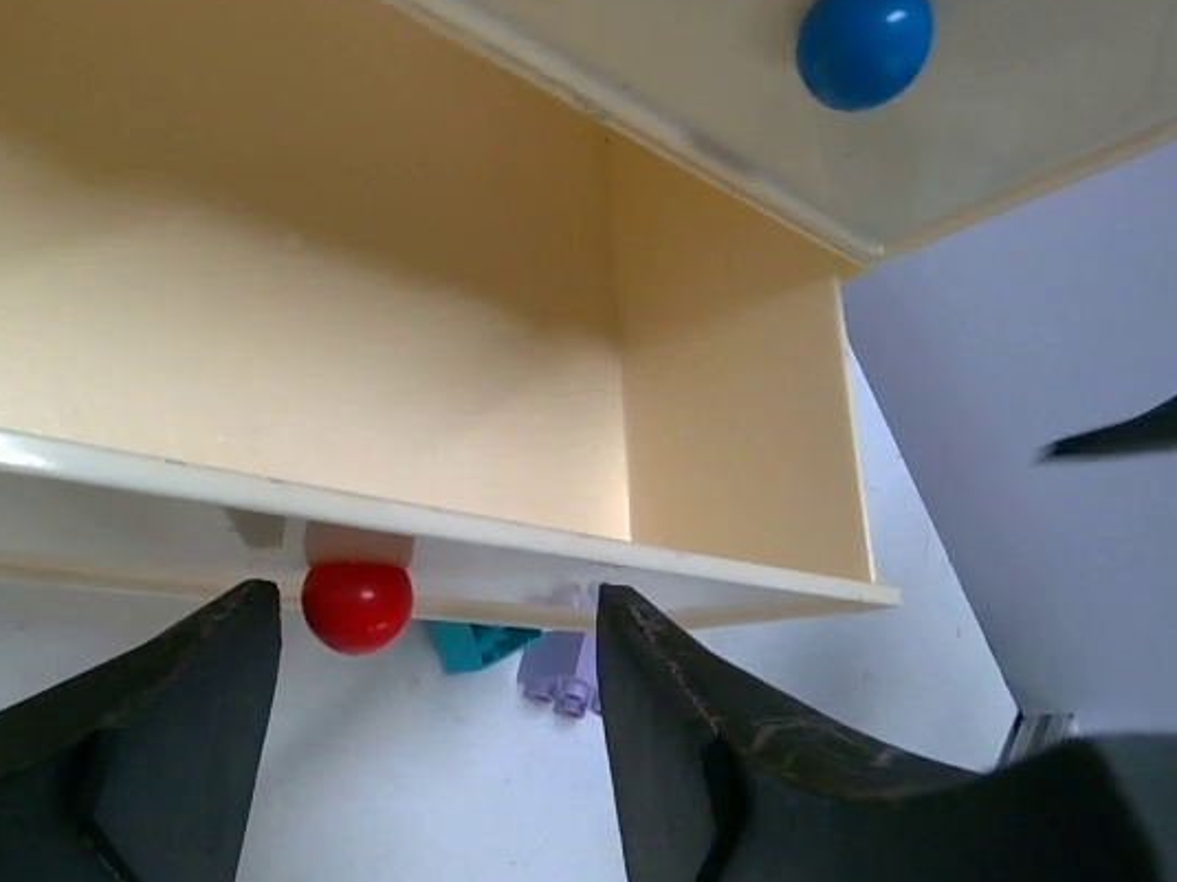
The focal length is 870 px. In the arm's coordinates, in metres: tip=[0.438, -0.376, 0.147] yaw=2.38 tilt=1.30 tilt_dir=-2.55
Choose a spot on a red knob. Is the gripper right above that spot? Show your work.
Red knob: at (357, 605)
Where the gripper would land: (434, 602)
Error right in the image ≈ -0.015 m
Error up in the image ≈ -0.003 m
Image right, in the arm's axes = (cos(yaw), sin(yaw)) = (cos(2.38), sin(2.38)) = (-0.724, 0.690)
Image up, in the arm's axes = (-sin(yaw), cos(yaw)) = (-0.690, -0.724)
Move = error right * image right + error up * image up = -0.015 * (-0.724, 0.690) + (-0.003) * (-0.690, -0.724) = (0.013, -0.008) m
Goal = tip + move = (0.438, -0.376) + (0.013, -0.008) = (0.451, -0.384) m
Length of the move = sqrt(0.013^2 + (-0.008)^2) = 0.015 m
Lined up (within 0.02 m)? 0.015 < 0.02, so yes
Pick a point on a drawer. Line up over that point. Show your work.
Drawer: at (205, 243)
Where the gripper would land: (434, 602)
Error right in the image ≈ -0.035 m
Error up in the image ≈ 0.080 m
Image right, in the arm's axes = (cos(yaw), sin(yaw)) = (cos(2.38), sin(2.38)) = (-0.724, 0.690)
Image up, in the arm's axes = (-sin(yaw), cos(yaw)) = (-0.690, -0.724)
Move = error right * image right + error up * image up = -0.035 * (-0.724, 0.690) + 0.080 * (-0.690, -0.724) = (-0.030, -0.082) m
Goal = tip + move = (0.438, -0.376) + (-0.030, -0.082) = (0.408, -0.458) m
Length of the move = sqrt((-0.030)^2 + (-0.082)^2) = 0.087 m
Lined up already (within 0.02 m)? 0.087 >= 0.02, so no
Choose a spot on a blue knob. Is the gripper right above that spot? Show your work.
Blue knob: at (865, 36)
Where the gripper would land: (434, 602)
Error right in the image ≈ 0.017 m
Error up in the image ≈ 0.071 m
Image right, in the arm's axes = (cos(yaw), sin(yaw)) = (cos(2.38), sin(2.38)) = (-0.724, 0.690)
Image up, in the arm's axes = (-sin(yaw), cos(yaw)) = (-0.690, -0.724)
Move = error right * image right + error up * image up = 0.017 * (-0.724, 0.690) + 0.071 * (-0.690, -0.724) = (-0.061, -0.040) m
Goal = tip + move = (0.438, -0.376) + (-0.061, -0.040) = (0.377, -0.416) m
Length of the move = sqrt((-0.061)^2 + (-0.040)^2) = 0.073 m
Lined up (within 0.02 m)? 0.073 >= 0.02, so no
